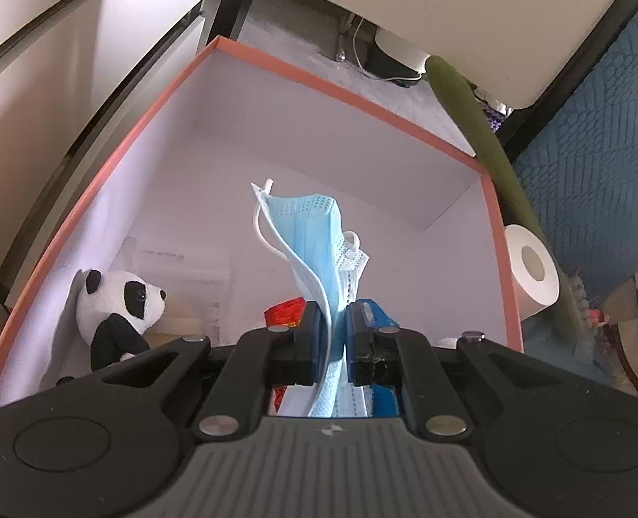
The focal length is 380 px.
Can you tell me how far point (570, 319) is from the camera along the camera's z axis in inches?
17.01

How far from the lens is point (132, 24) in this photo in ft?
1.381

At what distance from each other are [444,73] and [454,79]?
0.012m

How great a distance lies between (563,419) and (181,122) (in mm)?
363

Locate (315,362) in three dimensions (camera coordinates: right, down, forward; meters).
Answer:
(-0.001, 0.027, 0.100)

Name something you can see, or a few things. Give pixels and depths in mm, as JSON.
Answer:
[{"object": "light blue face mask", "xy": [314, 233], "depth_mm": 178}, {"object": "panda plush", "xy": [116, 310], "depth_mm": 218}, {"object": "open orange-rimmed box", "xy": [345, 96], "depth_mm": 343}]

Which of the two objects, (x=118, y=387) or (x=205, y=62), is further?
(x=205, y=62)

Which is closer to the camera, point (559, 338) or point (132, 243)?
point (132, 243)

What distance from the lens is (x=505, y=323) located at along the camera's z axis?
28.1 centimetres

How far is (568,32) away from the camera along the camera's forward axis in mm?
263

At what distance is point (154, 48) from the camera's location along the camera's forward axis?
0.589 m

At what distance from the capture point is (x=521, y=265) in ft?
1.123

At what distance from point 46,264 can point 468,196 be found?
37.6 cm

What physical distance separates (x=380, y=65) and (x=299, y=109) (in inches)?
51.33

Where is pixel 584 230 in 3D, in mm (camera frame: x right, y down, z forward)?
(356, -30, 433)

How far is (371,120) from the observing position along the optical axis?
353mm

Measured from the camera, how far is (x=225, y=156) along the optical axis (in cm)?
38.8

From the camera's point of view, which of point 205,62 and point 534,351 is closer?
point 205,62
